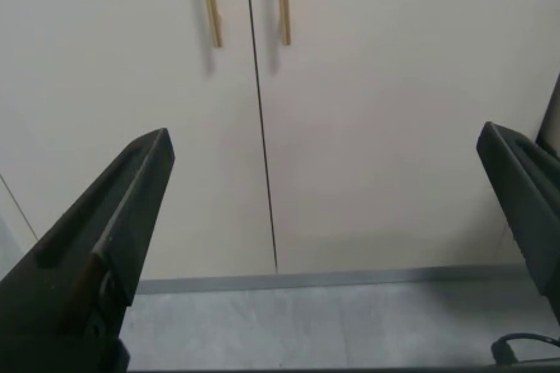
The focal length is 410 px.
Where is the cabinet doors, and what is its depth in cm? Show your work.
Pixel: (401, 90)
Opposite edges: (262, 99), (549, 99)
Size in the image = 549 - 262 = 287 px
Real size ≈ 40.4 cm
Distance = focal length * real size / size in the image = 410 * 40.4 / 287 = 57.7 cm
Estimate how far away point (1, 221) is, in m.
0.625
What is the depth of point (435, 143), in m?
0.602
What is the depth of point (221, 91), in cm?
53.3
